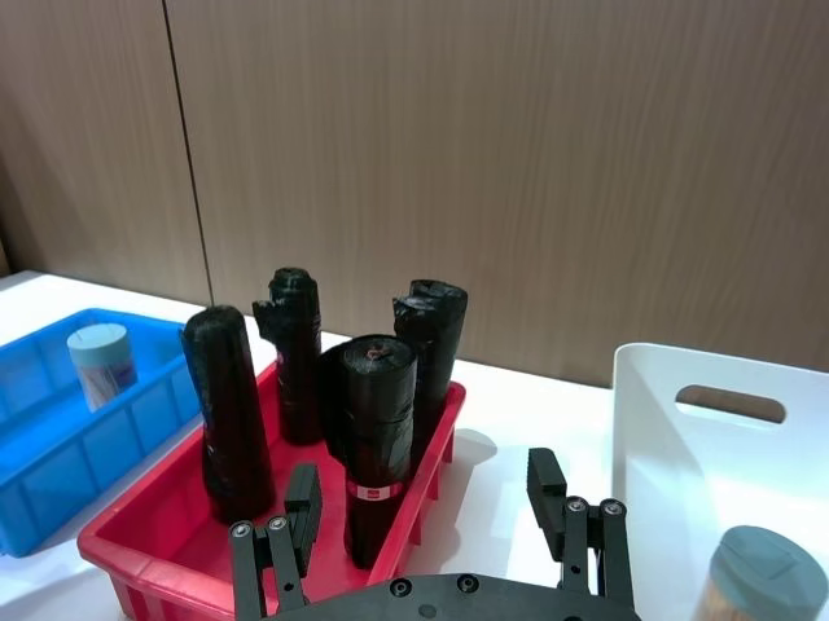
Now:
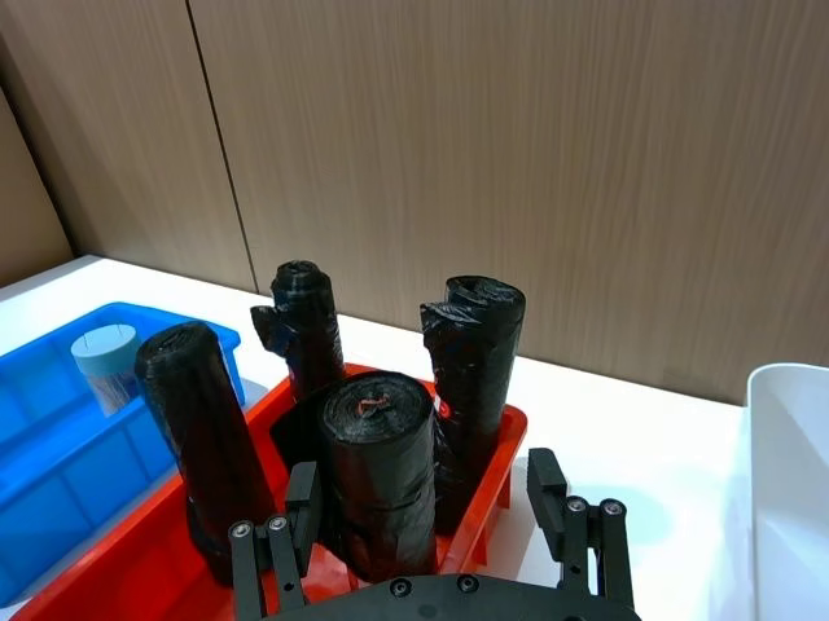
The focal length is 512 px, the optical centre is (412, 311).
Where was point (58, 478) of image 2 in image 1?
[78, 443]
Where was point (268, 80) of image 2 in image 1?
[243, 122]
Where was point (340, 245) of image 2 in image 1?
[297, 264]
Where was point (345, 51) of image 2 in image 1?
[315, 105]
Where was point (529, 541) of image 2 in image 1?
[466, 488]
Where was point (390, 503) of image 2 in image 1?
[389, 418]
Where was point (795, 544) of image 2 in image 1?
[650, 475]
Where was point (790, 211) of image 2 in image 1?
[642, 244]
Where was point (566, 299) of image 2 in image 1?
[488, 310]
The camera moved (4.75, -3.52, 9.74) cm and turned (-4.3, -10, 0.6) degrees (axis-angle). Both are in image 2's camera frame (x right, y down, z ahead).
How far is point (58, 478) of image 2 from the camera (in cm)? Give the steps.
In image 1: (78, 443)
Lens distortion: small
Without the rotation = (78, 443) rotated by (4.3, 10, -0.6) degrees = (198, 396)
Shift in x = 198 - 58 = 140 px
Pixels from centre = 198 - 412 = -214 px
Depth = (focal length · move right - pixels from centre · move ahead) / shift = (512 · 4.75 - (-214) · 9.74) / 140 = (2432 - (-2084.36)) / 140 = 4516.36 / 140 = 32.3 cm
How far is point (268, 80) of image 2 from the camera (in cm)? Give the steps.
In image 1: (243, 122)
Lens distortion: small
Without the rotation = (243, 122) rotated by (4.3, 10, -0.6) degrees = (332, 87)
Shift in x = 332 - 268 = 64 px
Pixels from centre = 332 - 412 = -80 px
Depth = (focal length · move right - pixels from centre · move ahead) / shift = (512 · 4.75 - (-80) · 9.74) / 64 = (2432 - (-779.2)) / 64 = 3211.2 / 64 = 50.2 cm
